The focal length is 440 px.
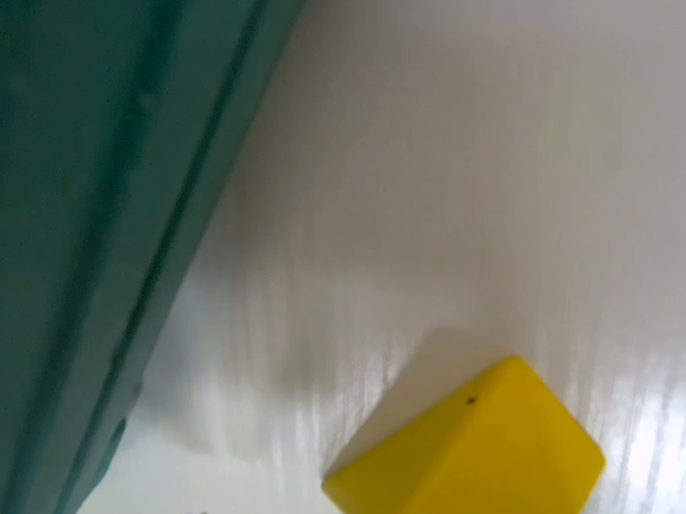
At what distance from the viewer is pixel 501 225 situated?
7.4 cm

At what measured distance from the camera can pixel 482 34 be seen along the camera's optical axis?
0.067 m

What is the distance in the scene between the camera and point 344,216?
0.266 ft

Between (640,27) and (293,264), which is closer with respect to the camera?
(640,27)

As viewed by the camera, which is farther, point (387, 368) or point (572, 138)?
point (387, 368)

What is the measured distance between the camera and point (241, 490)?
11.0 cm

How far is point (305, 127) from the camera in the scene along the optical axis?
3.09 inches

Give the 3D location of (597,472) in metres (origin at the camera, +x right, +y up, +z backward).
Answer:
(0.048, -0.038, -0.079)

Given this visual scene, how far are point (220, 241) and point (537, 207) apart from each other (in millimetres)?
59

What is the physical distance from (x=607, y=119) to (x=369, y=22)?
1.51 inches

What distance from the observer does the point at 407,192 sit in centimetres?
7.7

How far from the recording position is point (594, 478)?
0.256 ft

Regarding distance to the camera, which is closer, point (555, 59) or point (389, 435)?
point (555, 59)

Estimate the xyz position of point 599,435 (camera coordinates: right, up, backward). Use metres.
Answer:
(0.049, -0.032, -0.080)

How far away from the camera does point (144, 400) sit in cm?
10.9

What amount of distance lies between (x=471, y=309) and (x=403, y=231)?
18 millimetres

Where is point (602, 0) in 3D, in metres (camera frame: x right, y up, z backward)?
(0.036, 0.033, -0.061)

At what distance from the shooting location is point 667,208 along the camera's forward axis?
0.217 ft

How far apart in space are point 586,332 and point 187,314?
0.262 feet

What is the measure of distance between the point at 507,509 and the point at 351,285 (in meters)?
0.046
